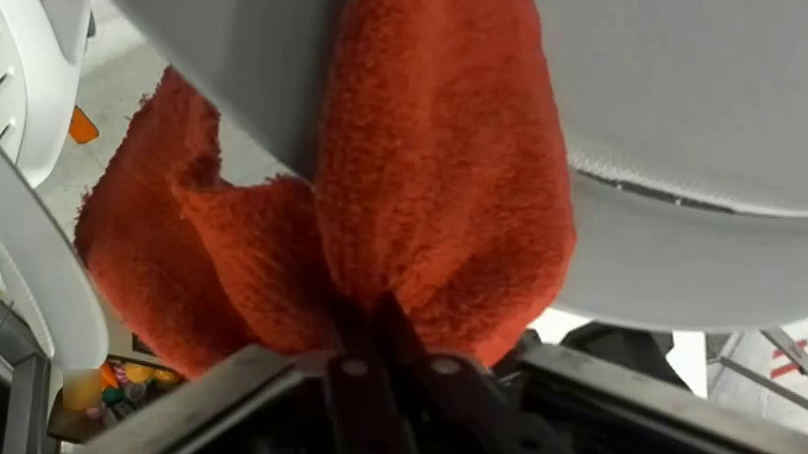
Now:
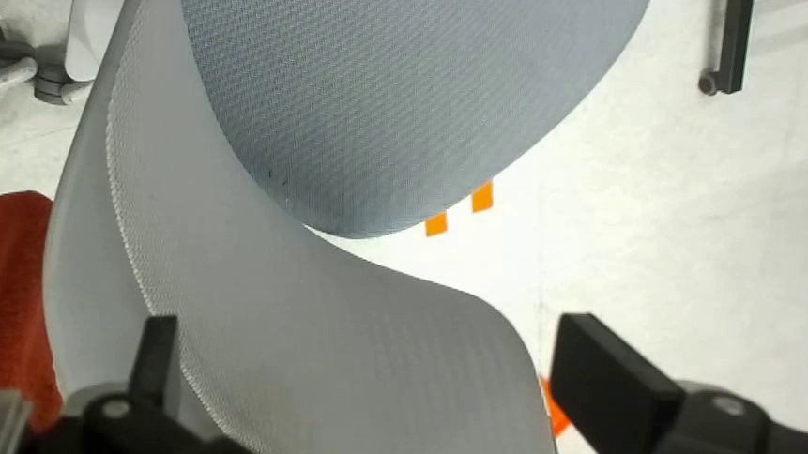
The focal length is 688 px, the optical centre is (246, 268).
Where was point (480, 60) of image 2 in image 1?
out of view
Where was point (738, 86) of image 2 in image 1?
out of view
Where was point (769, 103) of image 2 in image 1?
out of view
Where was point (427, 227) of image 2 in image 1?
out of view
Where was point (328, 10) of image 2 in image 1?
out of view
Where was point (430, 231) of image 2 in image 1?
out of view
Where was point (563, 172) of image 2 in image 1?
out of view
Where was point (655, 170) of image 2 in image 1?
out of view
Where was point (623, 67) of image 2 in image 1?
out of view
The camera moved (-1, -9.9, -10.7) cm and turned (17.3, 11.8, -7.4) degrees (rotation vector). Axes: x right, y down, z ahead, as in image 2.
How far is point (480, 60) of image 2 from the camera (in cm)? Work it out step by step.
Same point in image 1: out of view, so can't triangulate
Depth: about 69.1 cm
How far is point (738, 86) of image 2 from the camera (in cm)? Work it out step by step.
Same point in image 1: out of view, so can't triangulate
Depth: about 140.0 cm
